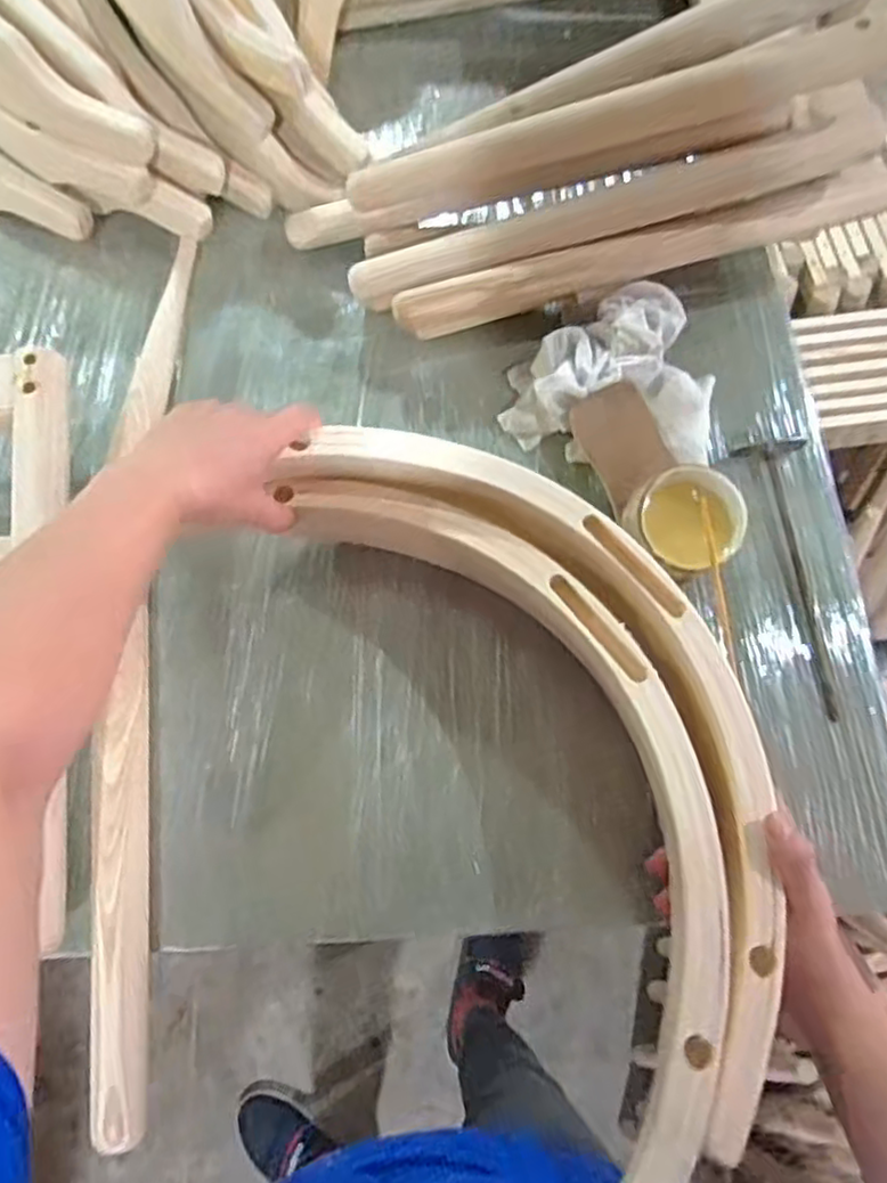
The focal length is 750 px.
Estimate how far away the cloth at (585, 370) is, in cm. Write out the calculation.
Endpoints: (506, 377), (715, 378)
Physical size ≈ 17.5 cm
Size in pixels = √((715 − 506)² + (378 − 377)²) = 209 px
Depth = focal length × physical size ÷ size in pixels = 750 × 17.5 ÷ 209 = 62.8 cm
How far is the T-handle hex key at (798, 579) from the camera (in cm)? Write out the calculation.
Endpoints: (798, 435), (832, 723)
Physical size ≈ 23.1 cm
Size in pixels = √((832 − 798)² + (723 − 435)²) = 290 px
Depth = focal length × physical size ÷ size in pixels = 750 × 23.1 ÷ 290 = 59.7 cm
